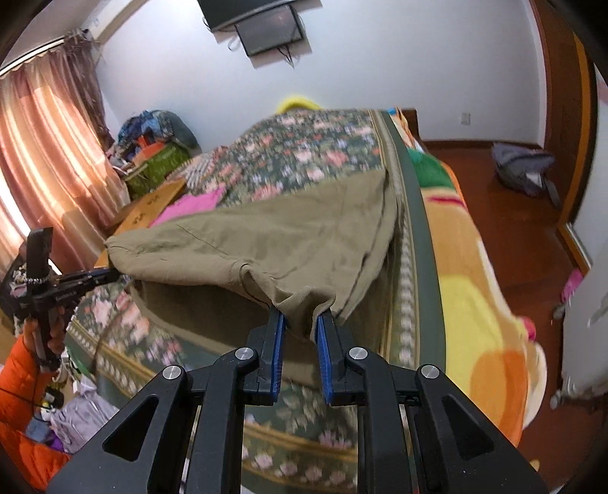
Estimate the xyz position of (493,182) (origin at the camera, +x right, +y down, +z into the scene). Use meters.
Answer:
(1.214, -0.433, 1.030)

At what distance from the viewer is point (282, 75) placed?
1277 millimetres

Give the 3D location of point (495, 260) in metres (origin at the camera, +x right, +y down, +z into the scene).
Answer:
(0.851, 0.036, 0.743)

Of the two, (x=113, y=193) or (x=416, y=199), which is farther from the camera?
(x=113, y=193)

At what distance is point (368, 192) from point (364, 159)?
0.184m

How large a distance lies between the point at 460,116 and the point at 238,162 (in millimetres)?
1640

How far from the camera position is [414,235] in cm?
29.4

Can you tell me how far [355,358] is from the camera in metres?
0.074

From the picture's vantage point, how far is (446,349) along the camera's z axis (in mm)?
169

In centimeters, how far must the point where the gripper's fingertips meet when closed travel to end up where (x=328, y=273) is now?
8.9

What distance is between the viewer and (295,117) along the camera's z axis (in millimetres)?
785

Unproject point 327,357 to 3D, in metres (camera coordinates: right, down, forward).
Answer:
(0.011, 0.037, 0.077)

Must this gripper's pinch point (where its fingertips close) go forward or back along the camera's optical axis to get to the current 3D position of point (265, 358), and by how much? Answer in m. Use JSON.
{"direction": "back", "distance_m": 0.053}

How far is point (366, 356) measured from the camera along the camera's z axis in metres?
0.075

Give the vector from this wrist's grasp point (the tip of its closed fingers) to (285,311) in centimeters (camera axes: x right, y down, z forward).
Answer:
(-0.7, -0.8, -2.1)

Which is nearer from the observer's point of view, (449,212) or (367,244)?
(367,244)

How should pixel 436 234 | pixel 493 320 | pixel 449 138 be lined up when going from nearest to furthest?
1. pixel 493 320
2. pixel 436 234
3. pixel 449 138

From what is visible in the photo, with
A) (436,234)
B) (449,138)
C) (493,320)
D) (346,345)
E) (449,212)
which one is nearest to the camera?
(346,345)

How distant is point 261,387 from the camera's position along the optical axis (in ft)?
0.211

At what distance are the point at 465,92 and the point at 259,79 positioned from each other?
4.890ft

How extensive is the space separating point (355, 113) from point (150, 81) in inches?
73.47

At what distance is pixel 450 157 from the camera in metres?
1.317

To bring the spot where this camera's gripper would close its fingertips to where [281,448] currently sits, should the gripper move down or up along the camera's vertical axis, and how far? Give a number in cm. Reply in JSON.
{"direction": "down", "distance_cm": 9.6}

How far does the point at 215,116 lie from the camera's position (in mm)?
1551

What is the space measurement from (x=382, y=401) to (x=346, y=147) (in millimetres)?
517

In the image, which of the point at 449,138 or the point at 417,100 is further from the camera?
the point at 449,138

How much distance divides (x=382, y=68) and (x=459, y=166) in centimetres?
83.7
